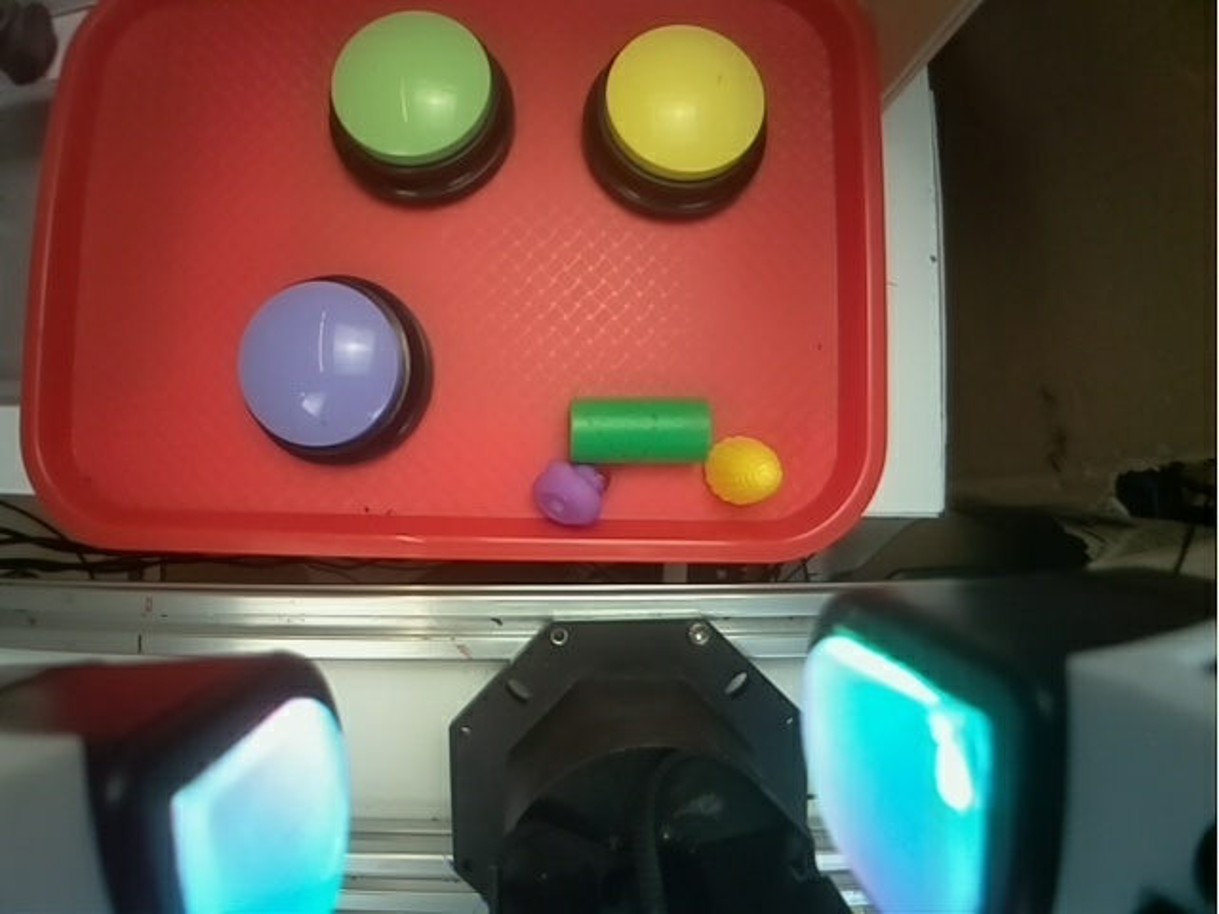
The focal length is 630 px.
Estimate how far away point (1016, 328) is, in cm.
32.0
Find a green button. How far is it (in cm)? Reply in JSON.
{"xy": [418, 96], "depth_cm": 26.6}
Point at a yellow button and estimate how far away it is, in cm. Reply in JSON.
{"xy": [680, 109], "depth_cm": 26.6}
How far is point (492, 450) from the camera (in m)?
0.30
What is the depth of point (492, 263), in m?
0.30
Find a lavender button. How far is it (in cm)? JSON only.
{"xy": [328, 364], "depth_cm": 26.7}
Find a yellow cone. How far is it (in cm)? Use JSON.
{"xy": [741, 469], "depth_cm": 27.1}
